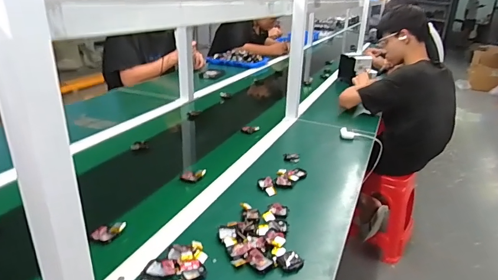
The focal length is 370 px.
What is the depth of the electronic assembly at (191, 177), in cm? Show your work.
Opposite edges: (179, 177), (205, 174)
Real span ≈ 6.3 cm
Span in the image = √((205 - 179)² + (177 - 174)²) = 26 px
Depth = focal length × real span / span in the image = 370 × 6.3 / 26 = 89.7 cm
